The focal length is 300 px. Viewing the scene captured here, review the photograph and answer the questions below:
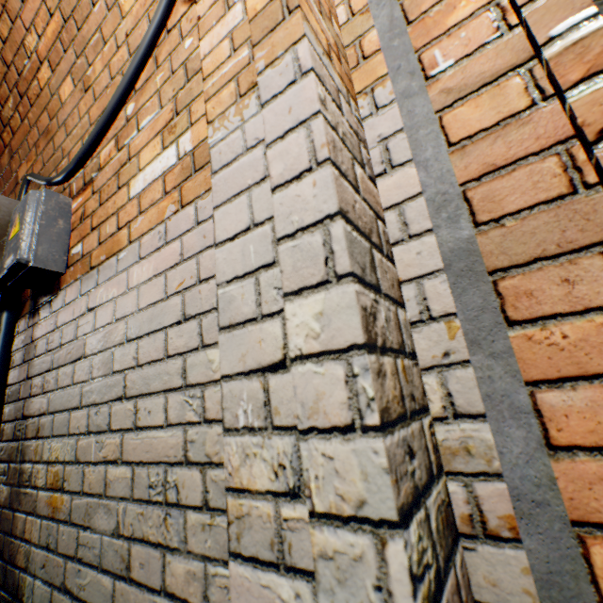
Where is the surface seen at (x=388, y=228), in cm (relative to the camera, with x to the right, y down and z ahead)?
(19, -16, 66)

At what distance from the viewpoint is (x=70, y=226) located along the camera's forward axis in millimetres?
1468

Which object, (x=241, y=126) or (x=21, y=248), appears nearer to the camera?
(x=241, y=126)

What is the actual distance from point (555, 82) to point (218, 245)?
2.29ft

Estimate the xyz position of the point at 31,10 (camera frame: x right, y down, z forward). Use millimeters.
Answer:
(-1417, -1526, 1583)

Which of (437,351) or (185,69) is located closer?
(437,351)

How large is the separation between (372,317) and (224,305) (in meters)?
0.32

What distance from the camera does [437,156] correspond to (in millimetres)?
606

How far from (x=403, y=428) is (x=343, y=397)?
11 centimetres

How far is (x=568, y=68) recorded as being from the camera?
0.52 meters

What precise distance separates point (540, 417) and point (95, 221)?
163 centimetres

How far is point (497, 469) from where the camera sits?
1.57 ft

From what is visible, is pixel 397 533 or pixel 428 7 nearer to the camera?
pixel 397 533

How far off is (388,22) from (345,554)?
1066 mm

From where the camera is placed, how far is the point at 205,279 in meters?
0.84

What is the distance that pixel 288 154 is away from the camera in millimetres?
508

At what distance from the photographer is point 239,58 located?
28.8 inches

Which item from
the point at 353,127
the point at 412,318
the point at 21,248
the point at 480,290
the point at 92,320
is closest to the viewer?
the point at 480,290

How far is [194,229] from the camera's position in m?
0.91

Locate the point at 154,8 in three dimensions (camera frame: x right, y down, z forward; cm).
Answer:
(-58, -115, 118)

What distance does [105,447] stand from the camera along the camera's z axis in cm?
98

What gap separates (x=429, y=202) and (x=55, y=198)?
1.69 meters

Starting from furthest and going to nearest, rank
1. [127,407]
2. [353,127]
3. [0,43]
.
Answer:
[0,43] → [127,407] → [353,127]
